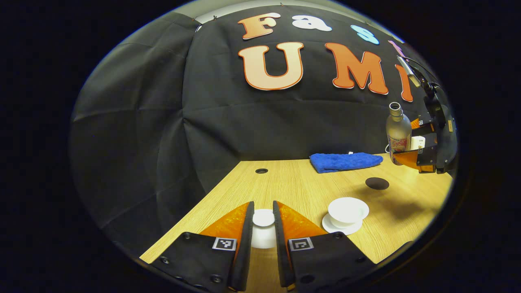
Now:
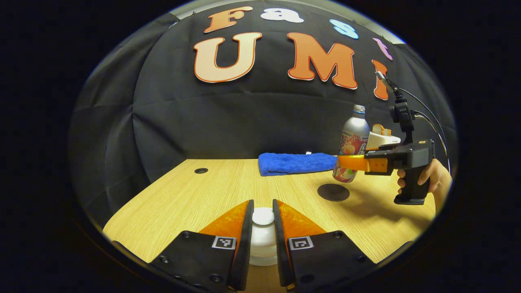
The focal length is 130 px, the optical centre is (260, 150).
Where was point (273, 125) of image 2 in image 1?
[323, 129]
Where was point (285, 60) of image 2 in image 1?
[328, 69]
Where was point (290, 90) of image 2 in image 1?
[335, 97]
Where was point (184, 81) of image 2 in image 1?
[235, 88]
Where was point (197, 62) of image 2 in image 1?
[246, 69]
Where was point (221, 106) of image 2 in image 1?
[276, 112]
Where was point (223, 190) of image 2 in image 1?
[292, 186]
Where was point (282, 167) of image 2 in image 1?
[334, 165]
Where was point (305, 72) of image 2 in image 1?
[346, 81]
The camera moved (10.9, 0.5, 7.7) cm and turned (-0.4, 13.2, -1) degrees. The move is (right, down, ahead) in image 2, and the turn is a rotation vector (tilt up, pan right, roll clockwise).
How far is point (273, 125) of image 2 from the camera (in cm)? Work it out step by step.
In image 1: (323, 129)
Lens distortion: too large to triangulate
Depth ≈ 54.0 cm
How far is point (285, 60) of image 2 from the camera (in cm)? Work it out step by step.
In image 1: (328, 69)
Lens distortion: too large to triangulate
Depth ≈ 41.2 cm
